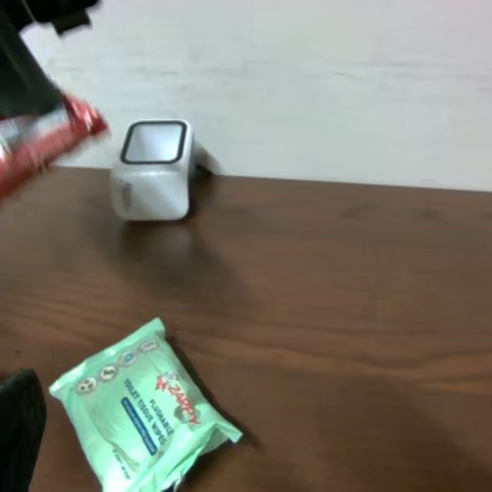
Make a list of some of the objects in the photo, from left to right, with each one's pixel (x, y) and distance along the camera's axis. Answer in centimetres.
light green packet: [140, 420]; 25.9 cm
white plastic device: [151, 176]; 49.7 cm

